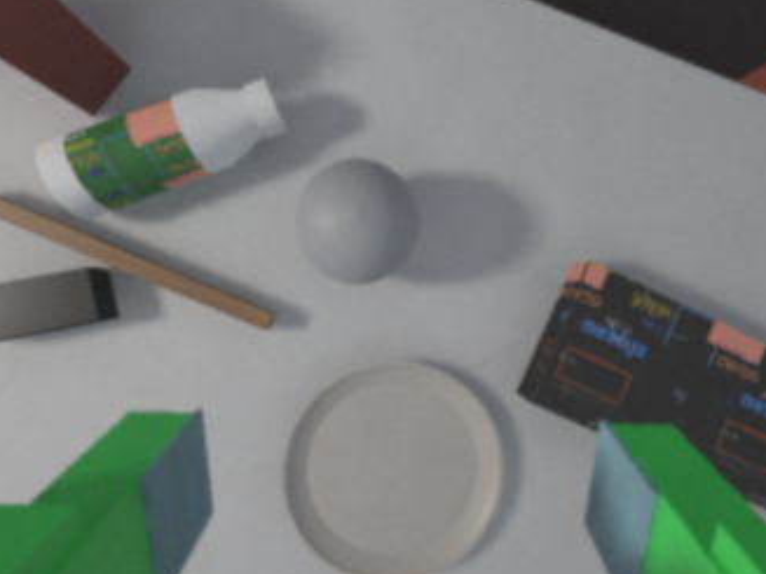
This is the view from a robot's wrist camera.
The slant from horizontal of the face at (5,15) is 90°.
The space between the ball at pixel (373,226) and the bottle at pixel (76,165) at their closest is 36 mm.
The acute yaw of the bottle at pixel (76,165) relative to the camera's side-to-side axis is 22°.
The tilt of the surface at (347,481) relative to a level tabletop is 0°.
